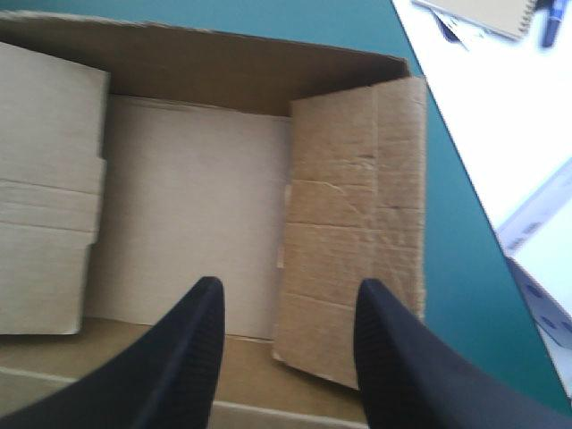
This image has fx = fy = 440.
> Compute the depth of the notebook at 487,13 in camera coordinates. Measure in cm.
42.9 centimetres
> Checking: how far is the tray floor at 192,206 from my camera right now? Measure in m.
0.349 metres
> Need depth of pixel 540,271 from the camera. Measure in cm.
35.2 centimetres
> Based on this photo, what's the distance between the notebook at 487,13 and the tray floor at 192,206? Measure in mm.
334 millimetres
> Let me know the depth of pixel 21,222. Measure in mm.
253 millimetres
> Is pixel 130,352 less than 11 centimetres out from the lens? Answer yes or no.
Yes
